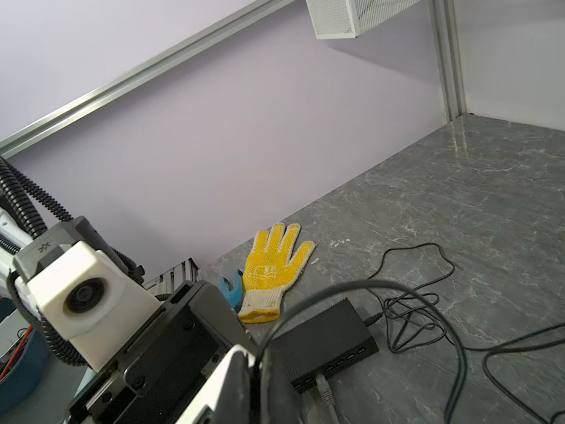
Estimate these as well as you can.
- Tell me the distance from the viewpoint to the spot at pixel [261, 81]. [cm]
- Depth: 61.0 centimetres.
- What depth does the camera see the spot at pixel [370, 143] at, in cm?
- I'd say 74.8 centimetres.
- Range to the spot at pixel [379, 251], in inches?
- The spot at pixel [379, 251] sits about 20.3 inches away.
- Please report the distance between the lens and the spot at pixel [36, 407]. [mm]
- About 527 millimetres from the camera.
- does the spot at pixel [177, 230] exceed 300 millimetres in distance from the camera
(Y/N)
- Y
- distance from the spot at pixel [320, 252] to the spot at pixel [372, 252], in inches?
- Roughly 3.6 inches.
